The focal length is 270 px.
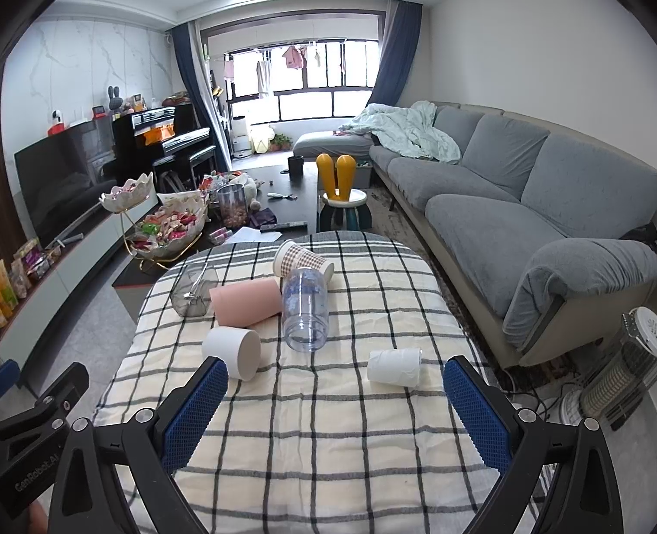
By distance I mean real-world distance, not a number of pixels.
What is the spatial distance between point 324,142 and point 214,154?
4.805ft

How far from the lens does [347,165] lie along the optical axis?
51.36 inches

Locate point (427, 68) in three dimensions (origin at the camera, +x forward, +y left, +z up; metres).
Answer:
(2.550, -1.231, 2.572)

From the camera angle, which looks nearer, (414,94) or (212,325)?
(212,325)

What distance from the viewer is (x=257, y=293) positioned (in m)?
0.394

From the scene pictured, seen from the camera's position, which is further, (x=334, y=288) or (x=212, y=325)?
(x=334, y=288)

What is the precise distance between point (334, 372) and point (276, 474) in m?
0.158

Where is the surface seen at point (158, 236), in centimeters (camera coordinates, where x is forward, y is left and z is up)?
(70.2, 52.5, 10.2)

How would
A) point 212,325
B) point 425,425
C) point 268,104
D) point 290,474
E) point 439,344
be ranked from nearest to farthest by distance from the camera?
1. point 290,474
2. point 425,425
3. point 439,344
4. point 212,325
5. point 268,104

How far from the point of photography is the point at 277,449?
24.8cm

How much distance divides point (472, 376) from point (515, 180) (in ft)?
5.273

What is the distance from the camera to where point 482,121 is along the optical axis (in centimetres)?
150.6

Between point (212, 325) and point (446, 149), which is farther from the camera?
point (446, 149)

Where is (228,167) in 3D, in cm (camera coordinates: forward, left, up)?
(313.7, 129.9, 129.9)

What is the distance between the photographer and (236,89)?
3.610 metres

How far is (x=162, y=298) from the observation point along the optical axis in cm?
47.3

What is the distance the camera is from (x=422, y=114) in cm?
222.9

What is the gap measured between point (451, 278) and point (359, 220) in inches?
30.72

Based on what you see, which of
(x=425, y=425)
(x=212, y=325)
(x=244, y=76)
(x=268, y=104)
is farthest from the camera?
(x=268, y=104)

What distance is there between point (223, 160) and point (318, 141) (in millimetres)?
1385

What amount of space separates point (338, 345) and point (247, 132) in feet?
15.641

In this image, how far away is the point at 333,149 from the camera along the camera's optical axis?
237.8 cm

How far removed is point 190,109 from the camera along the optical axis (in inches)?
105.96
